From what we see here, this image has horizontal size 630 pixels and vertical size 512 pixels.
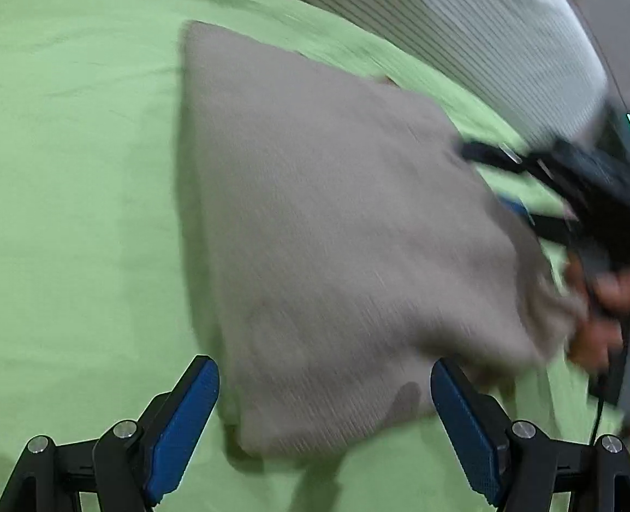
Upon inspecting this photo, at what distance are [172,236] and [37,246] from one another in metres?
0.067

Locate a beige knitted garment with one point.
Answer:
(331, 243)

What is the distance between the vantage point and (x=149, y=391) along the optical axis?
115mm

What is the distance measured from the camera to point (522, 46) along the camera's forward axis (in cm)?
38.6

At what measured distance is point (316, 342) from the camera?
0.410 feet

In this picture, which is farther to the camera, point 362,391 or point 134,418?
point 362,391

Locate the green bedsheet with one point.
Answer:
(31, 166)

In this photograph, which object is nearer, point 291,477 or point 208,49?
point 291,477

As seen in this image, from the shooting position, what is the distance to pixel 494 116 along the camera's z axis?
47.8 centimetres

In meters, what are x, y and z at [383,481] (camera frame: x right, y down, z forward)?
(0.034, 0.112, 0.140)

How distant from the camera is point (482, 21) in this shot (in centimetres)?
34.3

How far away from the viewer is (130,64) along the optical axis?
176 millimetres

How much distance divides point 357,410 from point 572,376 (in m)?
0.319

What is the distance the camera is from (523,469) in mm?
52

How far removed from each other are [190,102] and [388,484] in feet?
0.778

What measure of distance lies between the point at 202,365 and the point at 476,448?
0.085 meters

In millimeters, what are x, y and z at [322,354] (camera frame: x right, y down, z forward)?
(3, 37, 124)

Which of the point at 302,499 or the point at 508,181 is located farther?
the point at 508,181

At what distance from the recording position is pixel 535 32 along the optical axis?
0.366 metres
